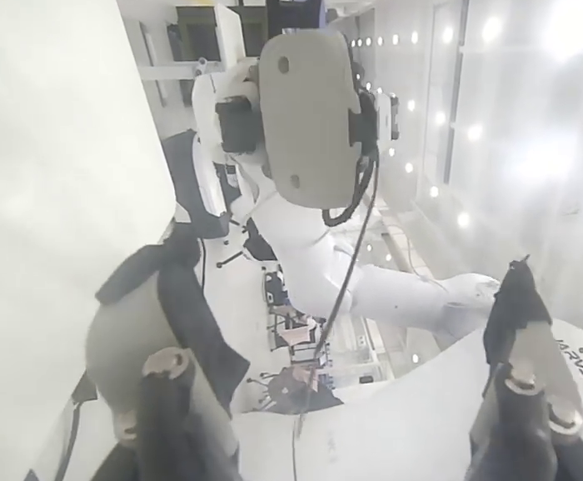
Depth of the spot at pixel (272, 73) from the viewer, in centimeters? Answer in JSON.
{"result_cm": 14.1}
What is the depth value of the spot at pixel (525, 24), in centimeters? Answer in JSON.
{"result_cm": 448.8}
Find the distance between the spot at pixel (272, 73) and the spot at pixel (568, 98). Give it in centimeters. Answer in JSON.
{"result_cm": 527.2}
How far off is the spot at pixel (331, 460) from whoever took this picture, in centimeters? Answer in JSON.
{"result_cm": 37.0}
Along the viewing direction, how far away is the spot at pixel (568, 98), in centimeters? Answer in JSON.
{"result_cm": 396.1}
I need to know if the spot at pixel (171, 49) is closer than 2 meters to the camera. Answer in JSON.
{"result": false}
